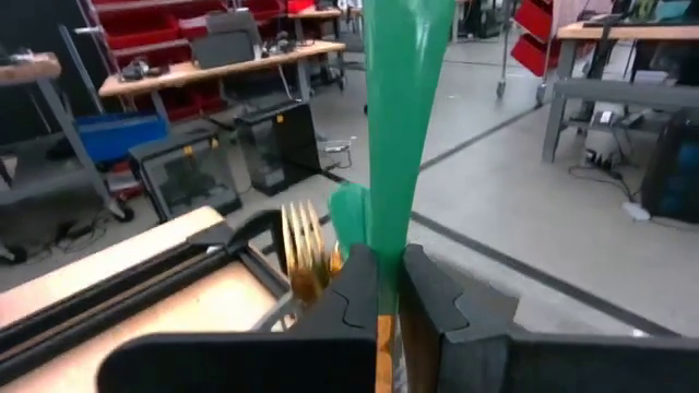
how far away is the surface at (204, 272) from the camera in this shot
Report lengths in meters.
About 0.46 m
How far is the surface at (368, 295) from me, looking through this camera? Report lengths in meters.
About 0.07 m
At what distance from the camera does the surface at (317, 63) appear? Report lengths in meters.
About 4.52 m
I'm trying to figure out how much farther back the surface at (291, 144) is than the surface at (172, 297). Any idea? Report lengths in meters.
About 1.92 m
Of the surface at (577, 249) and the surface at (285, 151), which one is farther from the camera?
The surface at (285, 151)
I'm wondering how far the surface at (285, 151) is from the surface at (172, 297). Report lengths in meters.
About 1.97 m
